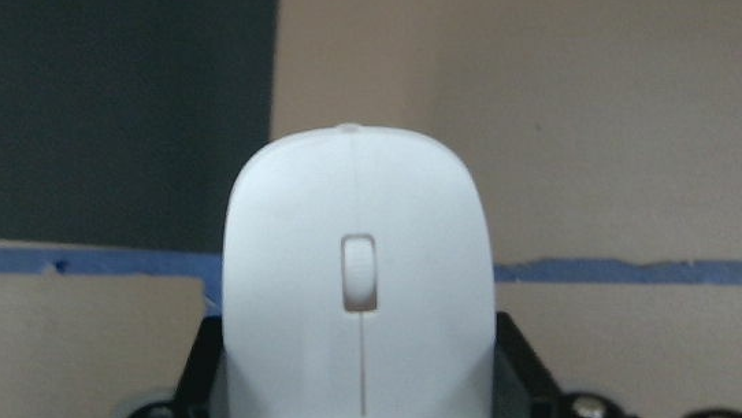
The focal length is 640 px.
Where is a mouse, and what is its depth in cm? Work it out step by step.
Position in the image: (360, 298)
Edges: (223, 285), (493, 285)
Apparent size = 493 − 223 = 270 px
Physical size ≈ 5.8 cm
Distance = focal length × physical size ÷ apparent size = 640 × 5.8 ÷ 270 = 13.7 cm
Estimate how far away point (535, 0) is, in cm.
23.2
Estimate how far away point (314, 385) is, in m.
0.134
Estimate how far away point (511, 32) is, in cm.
23.3
